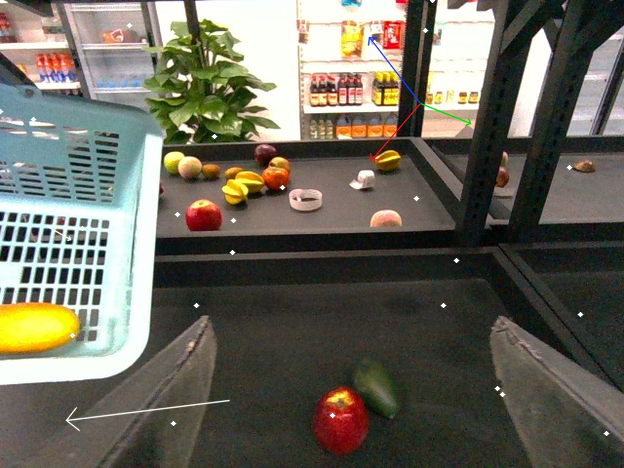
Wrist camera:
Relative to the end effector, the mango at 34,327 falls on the left.
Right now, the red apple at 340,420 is 0.448 meters from the gripper tips.
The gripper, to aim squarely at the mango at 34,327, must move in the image down.
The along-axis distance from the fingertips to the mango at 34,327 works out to 0.235 meters.
